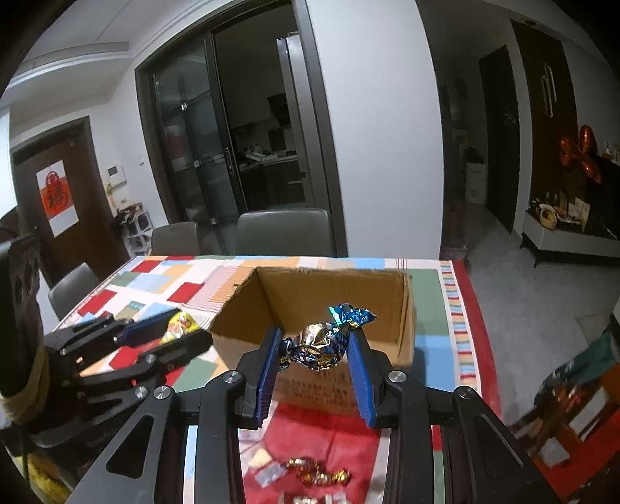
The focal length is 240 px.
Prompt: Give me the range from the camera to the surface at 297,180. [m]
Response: 3.39 m

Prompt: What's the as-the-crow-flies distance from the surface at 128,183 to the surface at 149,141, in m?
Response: 0.59 m

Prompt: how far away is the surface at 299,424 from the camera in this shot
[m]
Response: 0.29 m

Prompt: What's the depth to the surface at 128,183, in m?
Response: 1.77 m

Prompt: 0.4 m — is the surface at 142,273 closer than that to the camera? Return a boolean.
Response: false

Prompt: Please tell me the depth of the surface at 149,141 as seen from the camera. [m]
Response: 1.48 m

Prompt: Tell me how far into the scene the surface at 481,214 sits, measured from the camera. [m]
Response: 2.47 m

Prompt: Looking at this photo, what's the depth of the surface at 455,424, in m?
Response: 0.05 m

